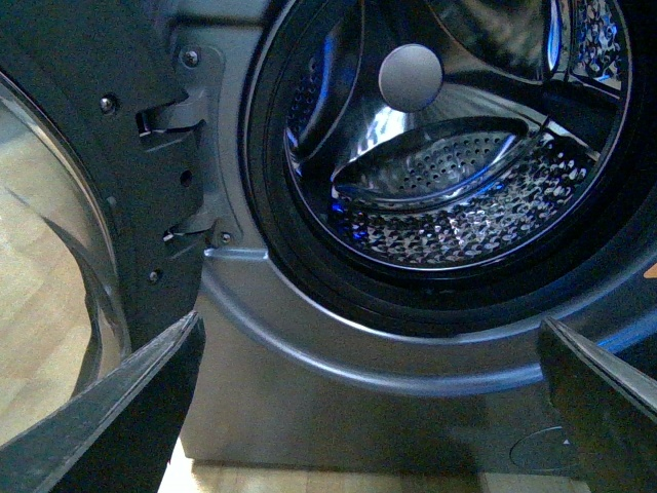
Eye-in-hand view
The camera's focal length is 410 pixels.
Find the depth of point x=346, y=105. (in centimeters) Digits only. 73.2
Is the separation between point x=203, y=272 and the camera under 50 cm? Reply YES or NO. YES
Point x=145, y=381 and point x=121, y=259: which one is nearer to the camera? point x=145, y=381
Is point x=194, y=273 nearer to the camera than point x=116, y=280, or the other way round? point x=116, y=280
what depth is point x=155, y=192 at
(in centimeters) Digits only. 26.0
